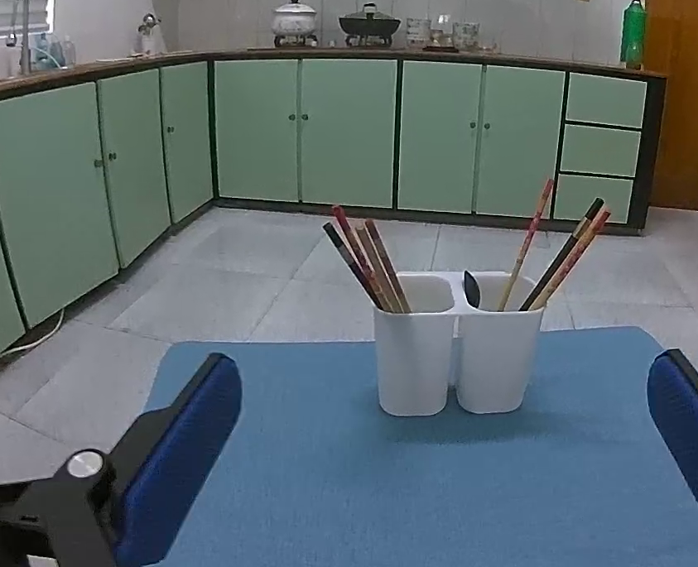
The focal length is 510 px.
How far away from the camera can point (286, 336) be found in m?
1.518

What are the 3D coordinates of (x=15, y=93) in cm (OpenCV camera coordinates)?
(-99.0, -48.3, 115.6)

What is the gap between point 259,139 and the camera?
233.9cm

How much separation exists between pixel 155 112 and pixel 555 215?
179.7cm

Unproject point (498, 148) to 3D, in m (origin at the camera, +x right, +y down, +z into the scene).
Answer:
(0.643, -0.584, 2.088)

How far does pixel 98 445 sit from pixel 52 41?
166.9cm

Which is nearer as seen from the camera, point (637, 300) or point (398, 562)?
point (398, 562)

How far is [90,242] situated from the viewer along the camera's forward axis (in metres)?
1.597

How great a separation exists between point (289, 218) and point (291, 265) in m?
0.494

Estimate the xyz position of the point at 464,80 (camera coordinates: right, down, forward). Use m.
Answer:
(0.476, -0.855, 1.985)

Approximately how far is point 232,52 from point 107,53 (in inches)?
26.26

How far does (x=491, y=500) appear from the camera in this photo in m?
0.379

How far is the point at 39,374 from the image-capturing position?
50.35 inches

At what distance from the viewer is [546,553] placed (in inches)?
12.75

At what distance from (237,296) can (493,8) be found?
6.191ft

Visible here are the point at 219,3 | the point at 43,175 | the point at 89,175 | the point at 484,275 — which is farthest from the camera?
the point at 219,3

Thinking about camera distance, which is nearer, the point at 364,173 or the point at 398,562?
the point at 398,562

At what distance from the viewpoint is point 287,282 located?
5.994 feet

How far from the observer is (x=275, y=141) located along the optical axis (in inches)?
91.64

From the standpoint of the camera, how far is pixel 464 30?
6.538ft

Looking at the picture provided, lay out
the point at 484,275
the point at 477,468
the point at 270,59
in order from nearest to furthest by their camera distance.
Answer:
the point at 477,468
the point at 484,275
the point at 270,59

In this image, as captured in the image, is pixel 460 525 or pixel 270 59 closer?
pixel 460 525

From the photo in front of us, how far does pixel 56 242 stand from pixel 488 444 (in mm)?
1492
